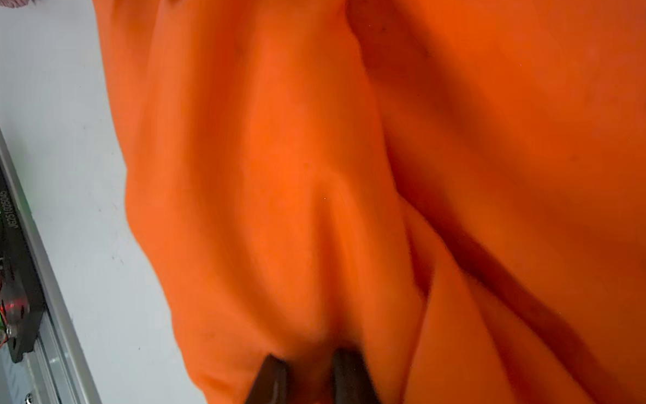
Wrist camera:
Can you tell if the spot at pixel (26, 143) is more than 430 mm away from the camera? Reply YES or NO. NO
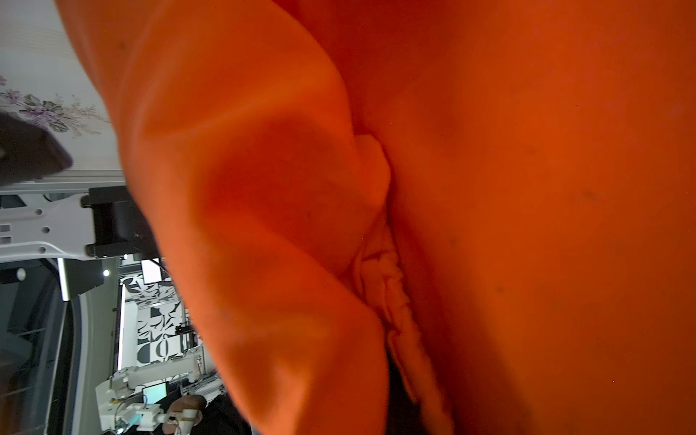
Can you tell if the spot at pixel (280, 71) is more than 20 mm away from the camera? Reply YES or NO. YES
